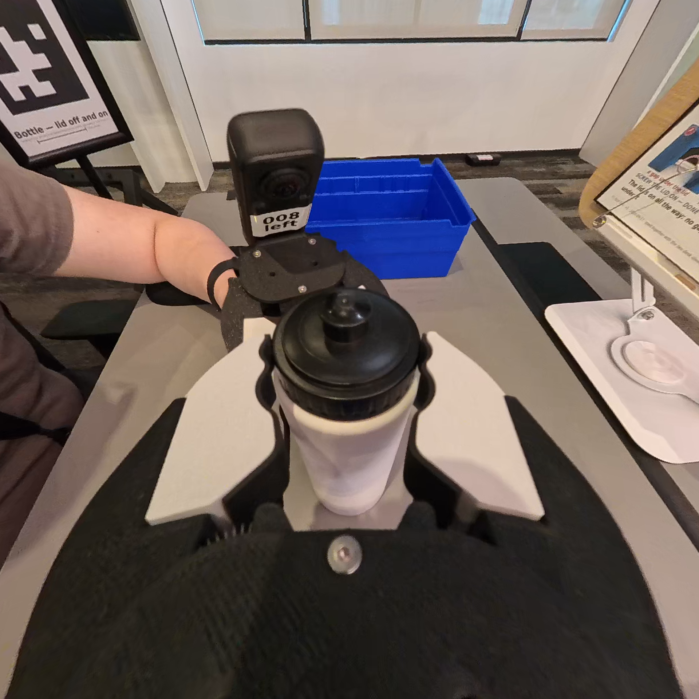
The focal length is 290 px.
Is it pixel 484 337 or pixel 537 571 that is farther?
pixel 484 337

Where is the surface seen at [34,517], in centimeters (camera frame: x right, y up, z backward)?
(-28.4, -15.2, -26.4)

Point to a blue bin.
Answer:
(389, 223)

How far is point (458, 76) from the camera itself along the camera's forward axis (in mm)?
2260

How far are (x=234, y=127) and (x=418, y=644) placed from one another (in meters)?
0.176

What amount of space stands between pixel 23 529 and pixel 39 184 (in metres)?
0.344

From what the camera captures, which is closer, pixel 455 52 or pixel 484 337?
pixel 484 337

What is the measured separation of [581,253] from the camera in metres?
0.512

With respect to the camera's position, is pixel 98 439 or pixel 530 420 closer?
pixel 530 420

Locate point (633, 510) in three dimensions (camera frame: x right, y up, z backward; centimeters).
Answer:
(25.7, -14.6, -26.5)

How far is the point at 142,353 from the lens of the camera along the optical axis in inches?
14.98

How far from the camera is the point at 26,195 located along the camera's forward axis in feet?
0.992

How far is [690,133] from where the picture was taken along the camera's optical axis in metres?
0.262

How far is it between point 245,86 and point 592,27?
8.510 feet

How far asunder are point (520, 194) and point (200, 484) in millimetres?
810

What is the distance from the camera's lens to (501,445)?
75 millimetres

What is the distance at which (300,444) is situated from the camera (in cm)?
15.5

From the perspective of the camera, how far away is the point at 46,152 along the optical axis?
0.642m

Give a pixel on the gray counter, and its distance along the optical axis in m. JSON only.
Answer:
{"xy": [492, 302], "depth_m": 0.435}

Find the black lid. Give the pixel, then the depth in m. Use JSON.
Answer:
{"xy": [346, 359], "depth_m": 0.113}
